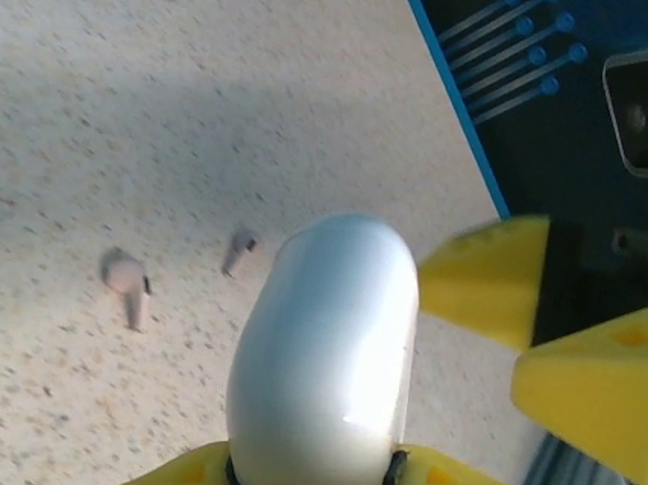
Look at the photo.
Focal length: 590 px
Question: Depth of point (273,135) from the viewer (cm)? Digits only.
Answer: 38.5

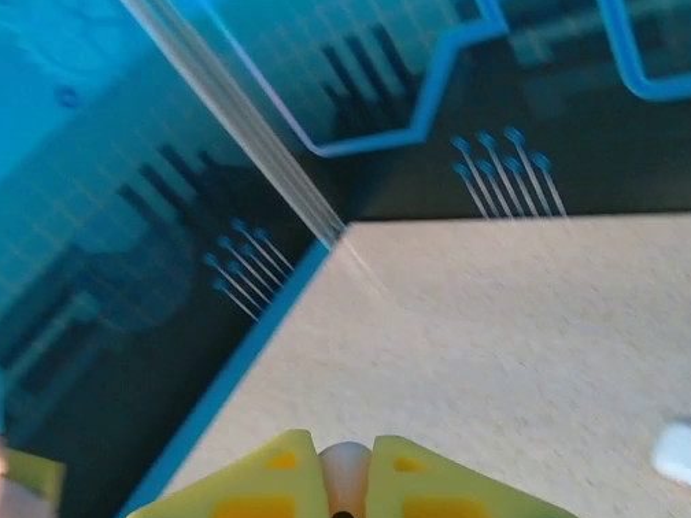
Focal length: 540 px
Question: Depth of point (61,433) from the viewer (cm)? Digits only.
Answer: 70.0

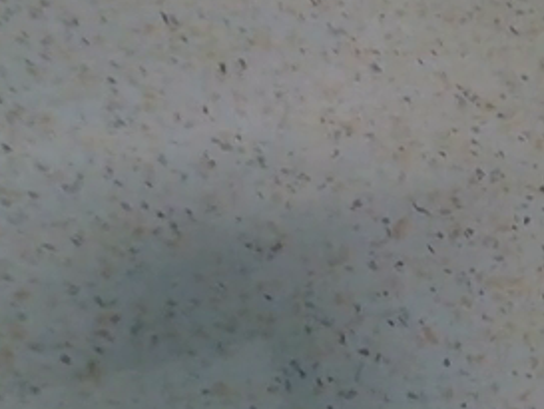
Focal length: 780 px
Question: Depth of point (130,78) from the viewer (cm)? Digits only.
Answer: 24.2

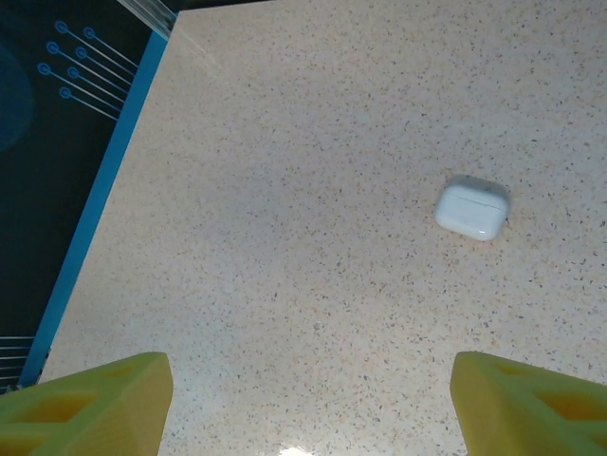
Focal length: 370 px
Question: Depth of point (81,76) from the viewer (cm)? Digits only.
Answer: 63.5

